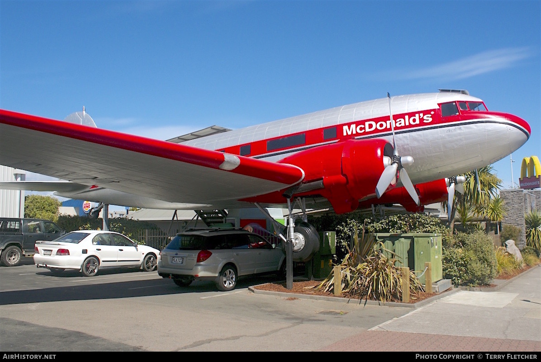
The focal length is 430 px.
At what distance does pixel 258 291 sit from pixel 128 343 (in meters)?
5.56

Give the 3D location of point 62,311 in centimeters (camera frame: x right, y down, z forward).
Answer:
(-438, 274, 902)

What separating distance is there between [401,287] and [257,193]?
5.02m

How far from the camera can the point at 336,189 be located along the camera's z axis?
11328 mm

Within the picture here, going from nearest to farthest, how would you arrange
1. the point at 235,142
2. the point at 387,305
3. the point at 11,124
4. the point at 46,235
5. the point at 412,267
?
the point at 11,124 → the point at 387,305 → the point at 412,267 → the point at 235,142 → the point at 46,235

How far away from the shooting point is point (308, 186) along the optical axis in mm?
11844

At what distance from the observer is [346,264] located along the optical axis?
37.3 feet

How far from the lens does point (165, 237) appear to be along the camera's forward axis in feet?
73.7

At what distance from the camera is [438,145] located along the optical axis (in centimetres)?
1180

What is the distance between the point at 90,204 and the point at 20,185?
1909 cm

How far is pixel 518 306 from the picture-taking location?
9.92 metres

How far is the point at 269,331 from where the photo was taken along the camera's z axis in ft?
24.1

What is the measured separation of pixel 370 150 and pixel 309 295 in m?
4.01

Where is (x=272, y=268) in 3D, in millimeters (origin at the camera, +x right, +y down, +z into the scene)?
(49, 2724, 13352)

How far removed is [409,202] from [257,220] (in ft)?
34.2

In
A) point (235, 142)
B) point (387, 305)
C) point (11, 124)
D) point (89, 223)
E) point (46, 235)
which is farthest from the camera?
point (89, 223)

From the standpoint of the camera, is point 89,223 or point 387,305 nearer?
point 387,305

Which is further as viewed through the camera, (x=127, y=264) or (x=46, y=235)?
(x=46, y=235)

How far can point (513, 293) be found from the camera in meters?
12.1

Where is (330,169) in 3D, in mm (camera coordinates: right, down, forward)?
(1611, -314, 11414)

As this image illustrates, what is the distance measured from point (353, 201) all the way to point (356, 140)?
67.5 inches

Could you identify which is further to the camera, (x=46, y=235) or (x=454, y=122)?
(x=46, y=235)

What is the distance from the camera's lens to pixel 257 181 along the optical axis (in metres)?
11.4
